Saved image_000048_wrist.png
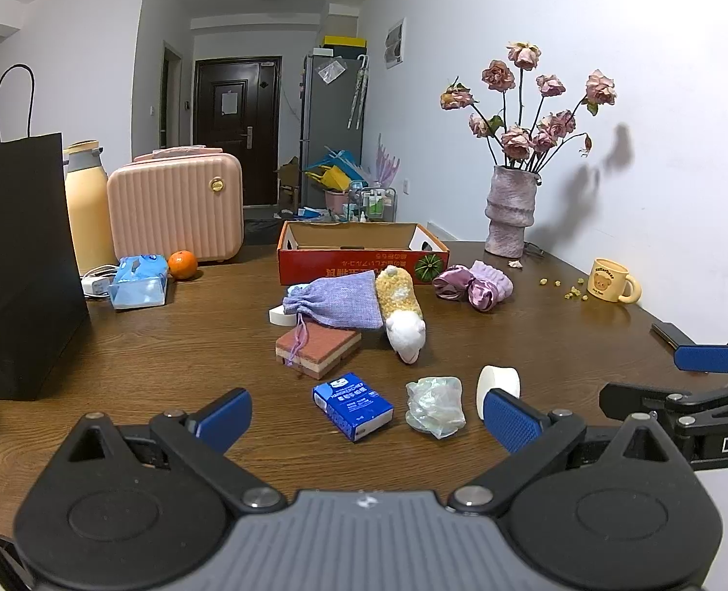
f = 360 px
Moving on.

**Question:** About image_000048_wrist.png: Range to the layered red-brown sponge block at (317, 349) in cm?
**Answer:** Approx. 43.8 cm

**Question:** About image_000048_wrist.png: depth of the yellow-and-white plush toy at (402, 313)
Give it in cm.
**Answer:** Approx. 47.8 cm

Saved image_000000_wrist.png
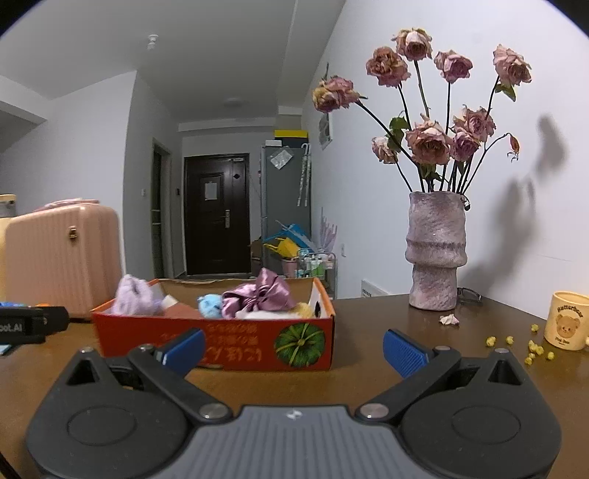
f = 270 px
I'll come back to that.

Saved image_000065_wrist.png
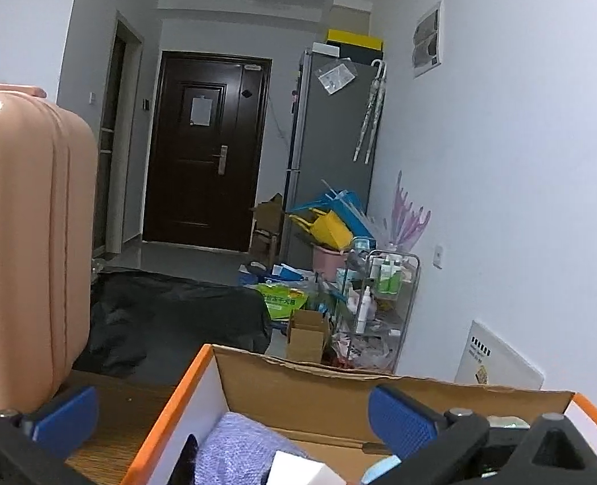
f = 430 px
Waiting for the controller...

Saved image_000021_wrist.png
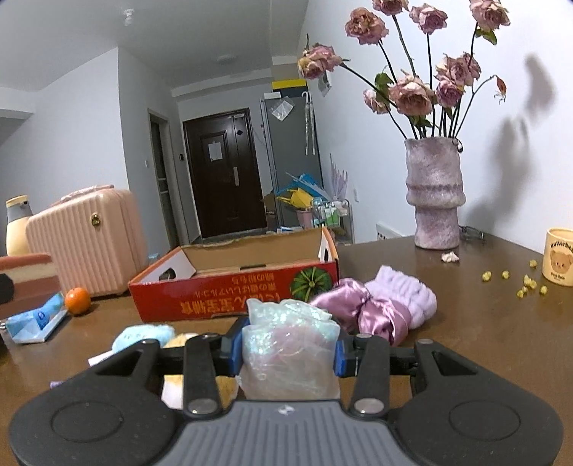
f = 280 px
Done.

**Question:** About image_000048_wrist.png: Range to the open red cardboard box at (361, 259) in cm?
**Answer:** Approx. 67.8 cm

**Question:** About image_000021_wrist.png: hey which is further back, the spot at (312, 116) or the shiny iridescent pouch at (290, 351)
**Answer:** The spot at (312, 116)

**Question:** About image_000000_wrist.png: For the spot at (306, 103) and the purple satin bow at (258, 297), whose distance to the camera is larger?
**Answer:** The spot at (306, 103)

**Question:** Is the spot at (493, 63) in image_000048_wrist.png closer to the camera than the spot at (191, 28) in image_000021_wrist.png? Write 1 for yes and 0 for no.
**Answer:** 1

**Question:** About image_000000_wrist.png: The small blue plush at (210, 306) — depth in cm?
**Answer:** Approx. 40.4 cm

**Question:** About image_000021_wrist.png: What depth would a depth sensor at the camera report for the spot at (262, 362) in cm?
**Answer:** Approx. 9.8 cm

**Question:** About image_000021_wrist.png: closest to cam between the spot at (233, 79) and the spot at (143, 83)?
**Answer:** The spot at (143, 83)

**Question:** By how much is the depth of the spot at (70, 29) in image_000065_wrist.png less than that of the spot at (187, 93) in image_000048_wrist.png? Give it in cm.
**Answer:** 166.6 cm

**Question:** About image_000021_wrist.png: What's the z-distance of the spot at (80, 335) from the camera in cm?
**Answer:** Approx. 38.4 cm

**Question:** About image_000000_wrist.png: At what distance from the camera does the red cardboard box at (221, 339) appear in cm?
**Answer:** Approx. 30.4 cm

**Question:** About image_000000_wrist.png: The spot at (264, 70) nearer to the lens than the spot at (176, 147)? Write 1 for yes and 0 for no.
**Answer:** 1

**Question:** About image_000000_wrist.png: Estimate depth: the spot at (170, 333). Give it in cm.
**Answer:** Approx. 30.1 cm

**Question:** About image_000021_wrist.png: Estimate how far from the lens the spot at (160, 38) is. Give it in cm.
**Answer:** Approx. 237.9 cm

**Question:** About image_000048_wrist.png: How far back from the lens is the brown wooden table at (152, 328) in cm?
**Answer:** Approx. 50.9 cm

